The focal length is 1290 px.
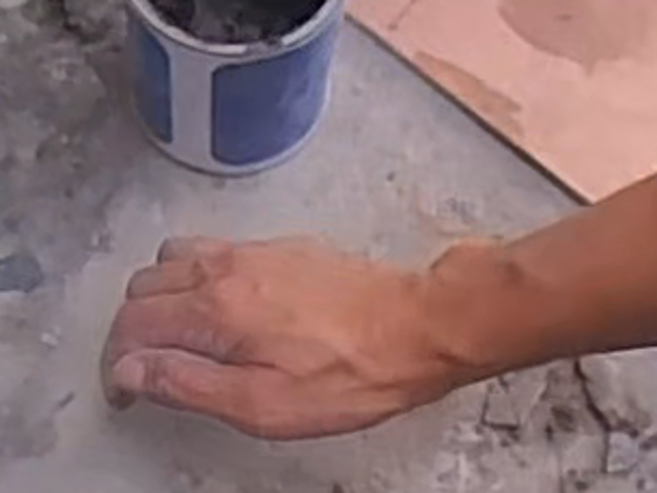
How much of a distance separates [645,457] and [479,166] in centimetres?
16.2

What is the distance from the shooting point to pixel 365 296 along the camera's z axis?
1.687ft

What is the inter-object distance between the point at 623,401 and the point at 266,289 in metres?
0.202

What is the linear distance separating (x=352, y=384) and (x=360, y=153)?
0.185 meters

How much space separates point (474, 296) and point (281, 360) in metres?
0.078

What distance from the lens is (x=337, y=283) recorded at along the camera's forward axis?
524 mm

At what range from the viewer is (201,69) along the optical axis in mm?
540

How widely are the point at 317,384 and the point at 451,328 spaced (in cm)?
5.5

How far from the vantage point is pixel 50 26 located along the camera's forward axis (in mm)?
664

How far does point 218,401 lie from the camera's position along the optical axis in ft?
1.641

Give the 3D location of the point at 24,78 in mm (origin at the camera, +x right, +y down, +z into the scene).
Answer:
(-156, -87, 656)

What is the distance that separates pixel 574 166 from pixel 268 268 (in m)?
0.200

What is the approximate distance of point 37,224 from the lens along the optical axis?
626mm

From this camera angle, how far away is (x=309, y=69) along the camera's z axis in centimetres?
57.0

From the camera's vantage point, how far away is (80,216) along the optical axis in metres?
0.628

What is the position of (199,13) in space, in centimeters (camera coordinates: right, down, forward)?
(-6.5, -11.6, 64.4)

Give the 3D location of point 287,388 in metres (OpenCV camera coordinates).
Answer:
(-0.016, 0.055, 0.497)

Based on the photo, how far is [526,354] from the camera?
0.489 m
